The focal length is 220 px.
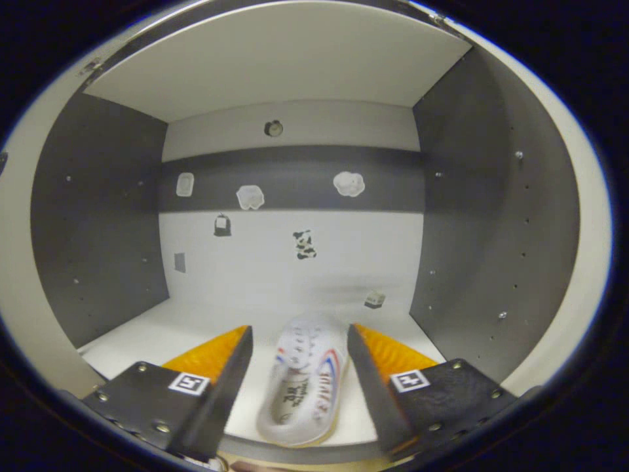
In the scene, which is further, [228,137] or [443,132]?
[228,137]

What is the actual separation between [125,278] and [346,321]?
417 millimetres

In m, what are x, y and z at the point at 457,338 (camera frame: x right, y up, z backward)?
(0.178, -0.138, -0.182)

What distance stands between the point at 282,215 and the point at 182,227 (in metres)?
0.203

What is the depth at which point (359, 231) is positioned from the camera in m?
0.339

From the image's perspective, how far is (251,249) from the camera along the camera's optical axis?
13.86 inches

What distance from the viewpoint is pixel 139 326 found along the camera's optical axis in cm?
23.4

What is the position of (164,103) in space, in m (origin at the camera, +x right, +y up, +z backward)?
(-0.265, 0.279, -0.232)

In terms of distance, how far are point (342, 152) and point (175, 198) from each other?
1.064 feet

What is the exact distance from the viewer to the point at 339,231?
34.1cm

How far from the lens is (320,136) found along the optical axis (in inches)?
12.58

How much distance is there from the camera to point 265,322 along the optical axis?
1.102 ft

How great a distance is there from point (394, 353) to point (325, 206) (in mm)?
273

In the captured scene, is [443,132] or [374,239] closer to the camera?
[443,132]

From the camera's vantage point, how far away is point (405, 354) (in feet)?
0.311

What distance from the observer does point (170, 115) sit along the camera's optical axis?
28.3cm

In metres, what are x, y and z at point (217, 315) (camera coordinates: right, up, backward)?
(-0.180, -0.170, -0.338)

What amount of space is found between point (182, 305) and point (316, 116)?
493 mm

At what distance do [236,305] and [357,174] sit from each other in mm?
350

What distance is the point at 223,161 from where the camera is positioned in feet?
1.083

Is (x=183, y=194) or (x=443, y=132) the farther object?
(x=183, y=194)
